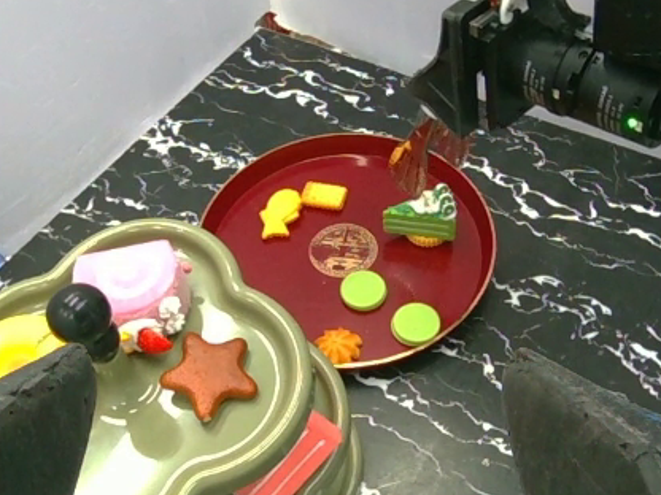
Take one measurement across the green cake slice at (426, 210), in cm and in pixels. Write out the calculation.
Real size ~ 6.5 cm
Edges: (388, 208), (455, 212)
Size in the image = sqrt((455 - 388)**2 + (212 - 208)**2) = 67 px
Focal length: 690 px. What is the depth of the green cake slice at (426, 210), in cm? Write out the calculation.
Depth = focal length * real size / size in the image = 690 * 6.5 / 67 = 66.9 cm
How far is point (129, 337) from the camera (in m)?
0.36
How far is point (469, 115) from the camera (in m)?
0.49
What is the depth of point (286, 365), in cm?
36.2
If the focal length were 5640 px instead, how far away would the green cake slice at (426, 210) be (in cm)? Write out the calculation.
Depth = focal length * real size / size in the image = 5640 * 6.5 / 67 = 547.2 cm
